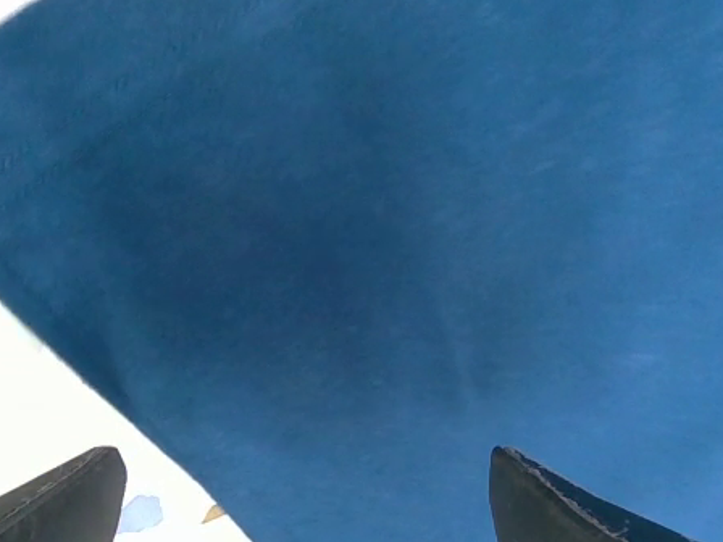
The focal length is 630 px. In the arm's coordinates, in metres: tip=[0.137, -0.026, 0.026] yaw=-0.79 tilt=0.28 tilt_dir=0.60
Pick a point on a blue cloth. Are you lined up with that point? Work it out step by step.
Blue cloth: pixel (362, 226)
Spot straight below the gripper: (302, 410)
Error right in the image ≈ 0.015 m
Error up in the image ≈ 0.050 m
Image right, in the arm's axes = (cos(yaw), sin(yaw)) = (cos(-0.79), sin(-0.79)) = (0.704, -0.710)
Image up, in the arm's axes = (-sin(yaw), cos(yaw)) = (0.710, 0.704)
Move = error right × image right + error up × image up = 0.015 × (0.704, -0.710) + 0.050 × (0.710, 0.704) = (0.046, 0.025) m
New position = tip + move = (0.137, -0.026) + (0.046, 0.025) = (0.183, -0.001) m
Length of the move = √(0.046² + 0.025²) = 0.052 m
Lined up (within 0.02 m)? 0.052 ≥ 0.02, so no
